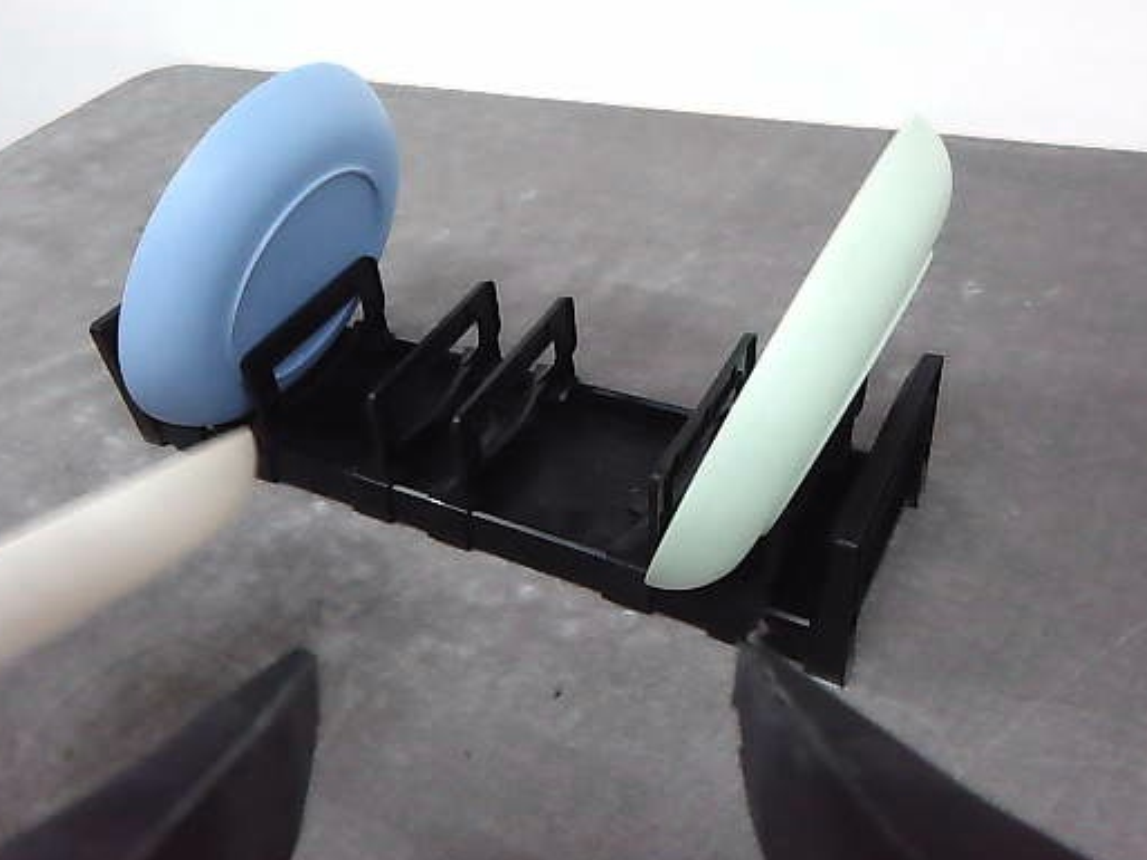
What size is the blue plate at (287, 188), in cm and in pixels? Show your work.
Actual span ≈ 17.2 cm
Edge pixels: (127, 386), (376, 96)
Span in pixels = √((376 - 127)² + (386 - 96)²) = 382 px
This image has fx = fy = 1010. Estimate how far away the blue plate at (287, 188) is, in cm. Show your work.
Distance = focal length × actual span / span in pixels = 1010 × 17.2 / 382 = 45.5 cm
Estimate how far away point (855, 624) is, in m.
0.391
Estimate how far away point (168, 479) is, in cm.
34.5
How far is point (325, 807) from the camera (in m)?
0.384
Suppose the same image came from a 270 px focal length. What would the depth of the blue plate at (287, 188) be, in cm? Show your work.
Distance = focal length × actual span / span in pixels = 270 × 17.2 / 382 = 12.2 cm
